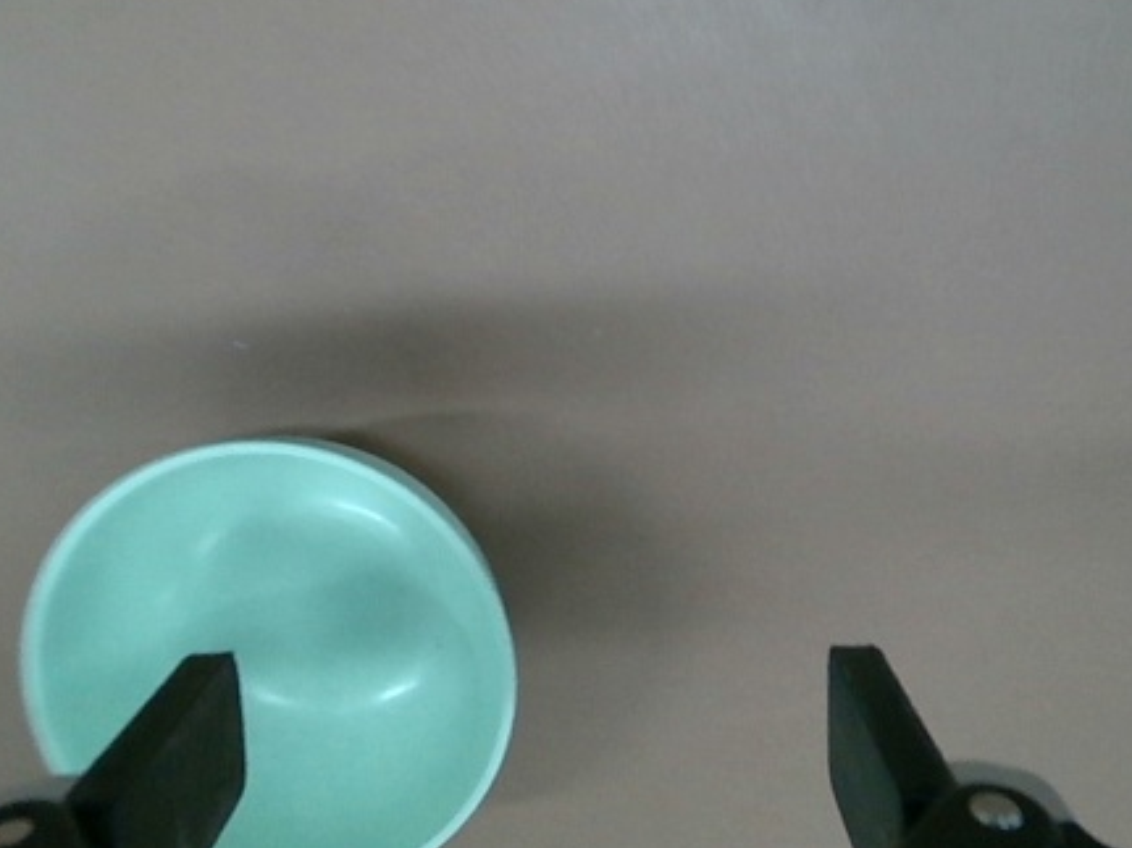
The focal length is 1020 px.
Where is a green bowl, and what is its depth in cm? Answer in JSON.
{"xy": [300, 557], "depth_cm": 31.4}
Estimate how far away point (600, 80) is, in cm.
29.8
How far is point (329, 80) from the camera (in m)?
0.298
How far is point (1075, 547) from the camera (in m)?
0.319
